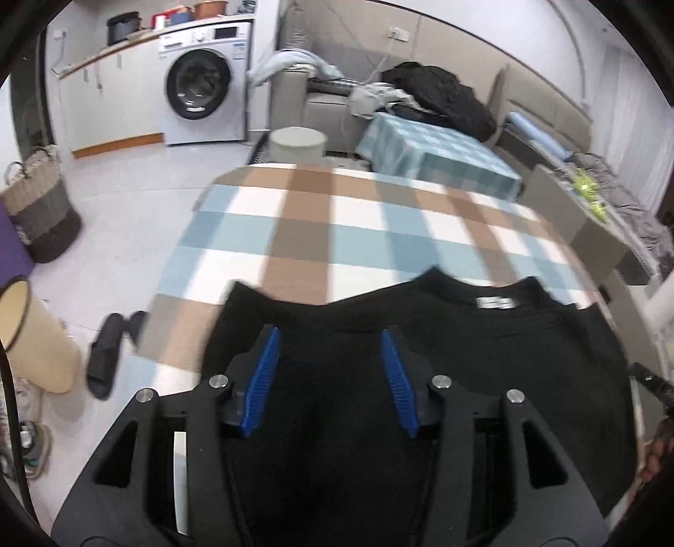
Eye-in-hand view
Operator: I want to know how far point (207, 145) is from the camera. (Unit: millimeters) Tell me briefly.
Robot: Close to 1778 mm.
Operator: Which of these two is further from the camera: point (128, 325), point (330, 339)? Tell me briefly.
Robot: It would be point (128, 325).
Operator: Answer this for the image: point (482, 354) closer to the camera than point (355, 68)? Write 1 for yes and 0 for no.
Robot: 1
